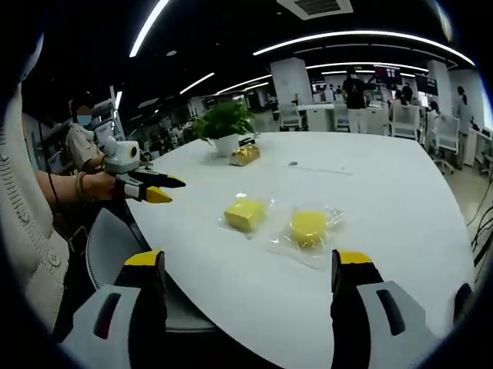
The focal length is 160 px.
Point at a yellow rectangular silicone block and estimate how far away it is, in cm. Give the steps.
Position in the image: (245, 214)
Endpoints: (232, 227), (258, 201)
Size in the image = sqrt((258 - 232)^2 + (227 - 201)^2) = 37 px
Real size ≈ 9.7 cm
Distance = focal length * real size / size in the image = 160 * 9.7 / 37 = 41.9 cm
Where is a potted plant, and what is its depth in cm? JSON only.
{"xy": [225, 121], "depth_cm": 85.6}
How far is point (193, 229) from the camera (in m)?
0.437
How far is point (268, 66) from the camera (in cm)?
488.2
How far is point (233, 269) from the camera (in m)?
0.294
